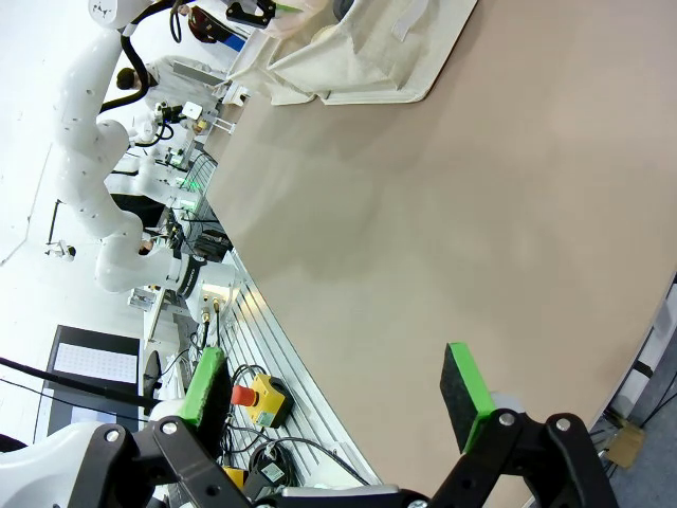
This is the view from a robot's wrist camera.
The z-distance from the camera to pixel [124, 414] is 103 cm.
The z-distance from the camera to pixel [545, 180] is 25 cm.
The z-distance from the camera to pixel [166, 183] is 200 cm.
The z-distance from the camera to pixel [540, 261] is 24 cm.
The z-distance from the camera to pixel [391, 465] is 28 cm.
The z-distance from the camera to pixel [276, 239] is 60 cm.
